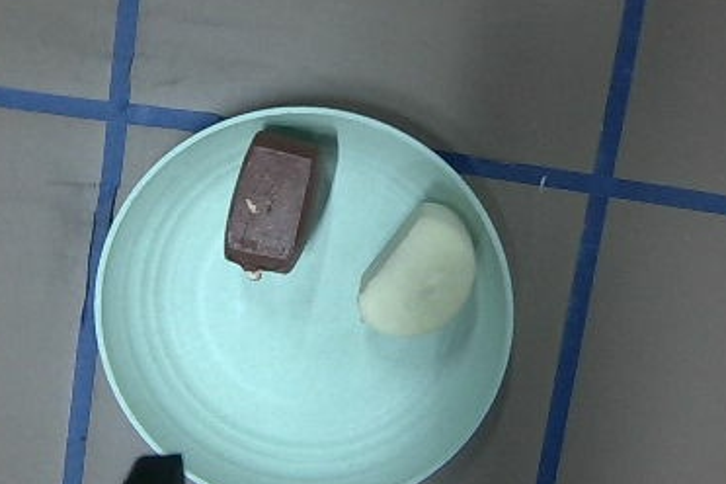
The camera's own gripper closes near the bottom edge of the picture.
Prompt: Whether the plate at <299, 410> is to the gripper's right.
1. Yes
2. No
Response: 2

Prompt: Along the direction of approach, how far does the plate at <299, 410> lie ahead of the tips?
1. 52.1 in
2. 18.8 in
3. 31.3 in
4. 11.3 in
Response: 4

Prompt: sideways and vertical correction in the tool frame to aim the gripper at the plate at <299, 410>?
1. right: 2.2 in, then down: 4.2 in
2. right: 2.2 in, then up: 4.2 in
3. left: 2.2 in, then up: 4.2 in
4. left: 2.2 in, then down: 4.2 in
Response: 4

